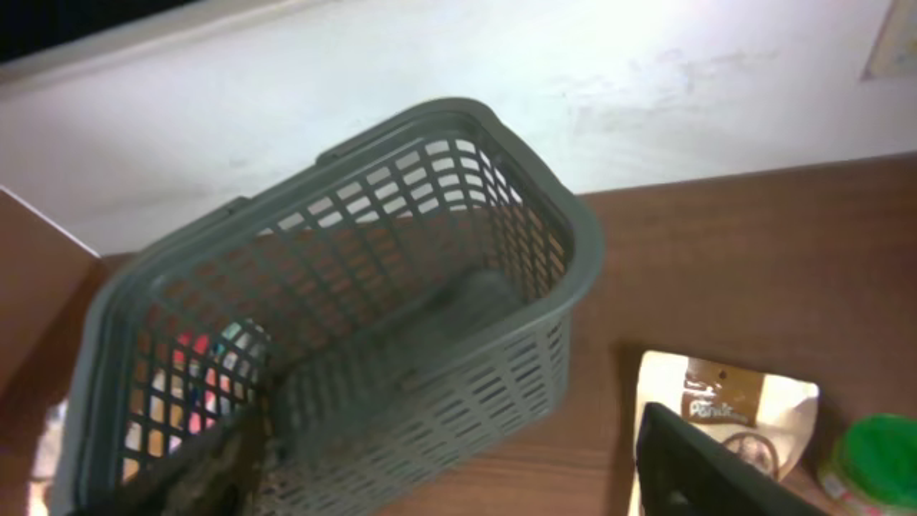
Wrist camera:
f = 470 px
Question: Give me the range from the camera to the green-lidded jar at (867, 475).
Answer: ~356 millimetres.

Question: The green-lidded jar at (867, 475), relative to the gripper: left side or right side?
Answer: Right.

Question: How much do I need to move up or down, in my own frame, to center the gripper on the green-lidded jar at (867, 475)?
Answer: 230 millimetres down.

